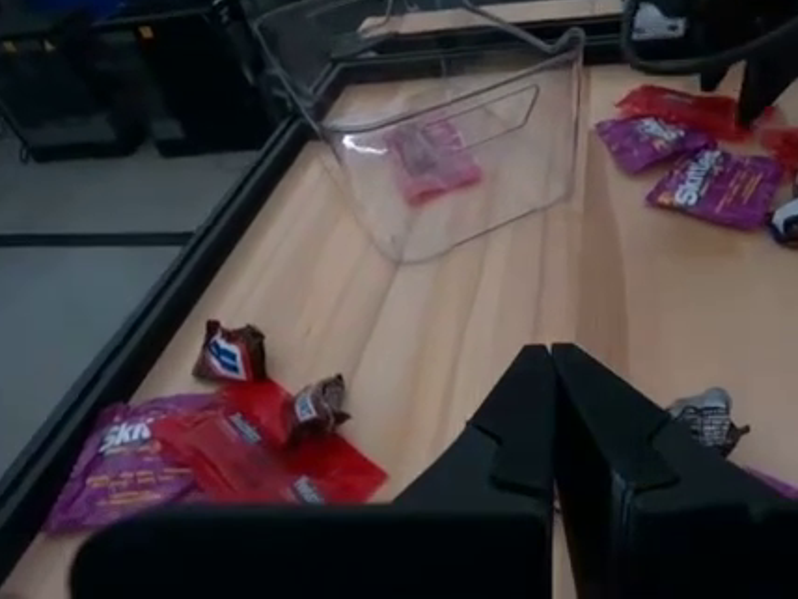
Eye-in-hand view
**If the goal is to get the purple packet seen at (718, 185) farther from the photo's vertical midline, should I tap its left or right side?**
left

**Which way should the wrist camera pan, right or left, to bring the purple packet seen at (718, 185) to the middle of the image?**
right

